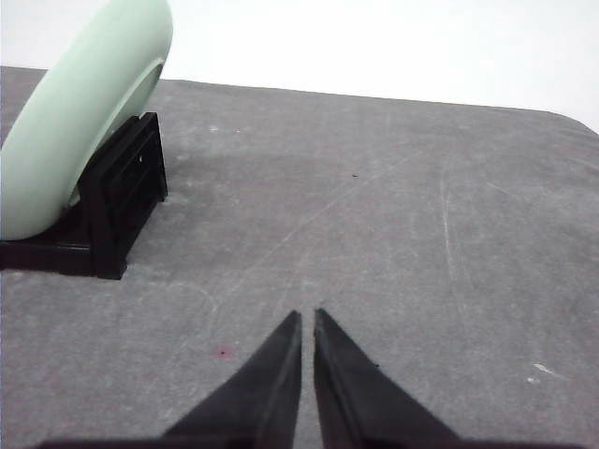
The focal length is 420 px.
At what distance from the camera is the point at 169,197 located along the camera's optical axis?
1.266ft

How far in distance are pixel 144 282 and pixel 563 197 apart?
41.8cm

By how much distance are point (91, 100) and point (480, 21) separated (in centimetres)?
59.6

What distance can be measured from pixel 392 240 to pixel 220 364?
179 mm

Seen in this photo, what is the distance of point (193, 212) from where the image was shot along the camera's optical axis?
36.8 cm

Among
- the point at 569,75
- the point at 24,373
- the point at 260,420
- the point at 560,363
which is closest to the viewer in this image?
the point at 260,420

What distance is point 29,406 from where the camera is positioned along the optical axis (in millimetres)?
211

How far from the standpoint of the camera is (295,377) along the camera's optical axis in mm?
98

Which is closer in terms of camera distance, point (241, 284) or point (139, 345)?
point (139, 345)

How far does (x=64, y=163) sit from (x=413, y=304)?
0.756ft

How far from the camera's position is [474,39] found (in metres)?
0.639

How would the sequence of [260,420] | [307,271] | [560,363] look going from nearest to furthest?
[260,420]
[560,363]
[307,271]

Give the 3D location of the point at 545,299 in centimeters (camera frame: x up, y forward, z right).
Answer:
(-5.6, 31.0, 17.3)

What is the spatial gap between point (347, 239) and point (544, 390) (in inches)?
6.70

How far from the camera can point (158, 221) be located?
35.3cm

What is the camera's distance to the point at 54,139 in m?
0.210

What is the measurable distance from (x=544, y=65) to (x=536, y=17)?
7.4cm

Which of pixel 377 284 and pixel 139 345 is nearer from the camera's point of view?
pixel 139 345

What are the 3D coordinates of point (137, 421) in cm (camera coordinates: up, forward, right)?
(-9.8, 21.0, -8.4)

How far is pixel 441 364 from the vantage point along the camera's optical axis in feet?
0.833

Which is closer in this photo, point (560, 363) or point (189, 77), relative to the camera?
point (560, 363)

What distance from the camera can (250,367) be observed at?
9.0 cm

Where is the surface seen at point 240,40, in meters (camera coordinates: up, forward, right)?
(0.277, 0.643, -0.102)
